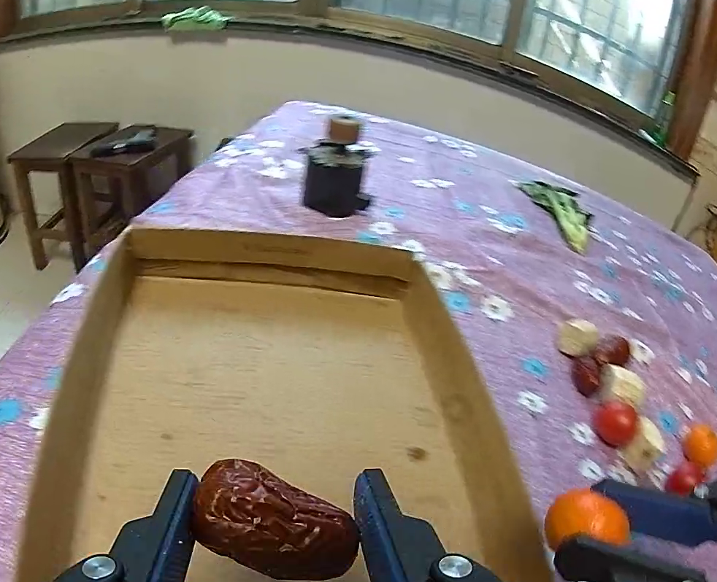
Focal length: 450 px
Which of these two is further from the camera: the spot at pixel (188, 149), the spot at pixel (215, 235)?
The spot at pixel (188, 149).
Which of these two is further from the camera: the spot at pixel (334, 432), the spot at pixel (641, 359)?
The spot at pixel (641, 359).
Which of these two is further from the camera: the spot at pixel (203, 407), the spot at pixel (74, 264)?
The spot at pixel (74, 264).
